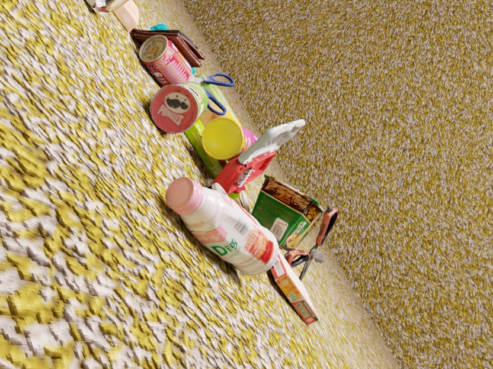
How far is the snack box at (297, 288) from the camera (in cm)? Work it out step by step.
Edges: (275, 263), (316, 321)
Real size across the view ≈ 12.8 cm
Size in pixels = √((316 − 275)² + (321 − 263)²) = 71 px
Focal length ≈ 540 px
Depth = focal length × real size ÷ size in pixels = 540 × 12.8 ÷ 71 = 97.4 cm
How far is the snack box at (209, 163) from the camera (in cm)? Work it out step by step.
Edges: (192, 126), (237, 197)
Real size across the view ≈ 15.8 cm
Size in pixels = √((237 − 192)² + (197 − 126)²) = 84 px
Depth = focal length × real size ÷ size in pixels = 540 × 15.8 ÷ 84 = 101.6 cm
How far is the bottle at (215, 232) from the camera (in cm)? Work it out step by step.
Edges: (173, 181), (269, 269)
Real size across the view ≈ 16.0 cm
Size in pixels = √((269 − 173)² + (269 − 181)²) = 130 px
Depth = focal length × real size ÷ size in pixels = 540 × 16.0 ÷ 130 = 66.5 cm
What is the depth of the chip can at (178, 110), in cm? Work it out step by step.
Edges: (149, 108), (207, 108)
Real size across the view ≈ 9.5 cm
Size in pixels = 207 − 149 = 58 px
Depth = focal length × real size ÷ size in pixels = 540 × 9.5 ÷ 58 = 88.4 cm
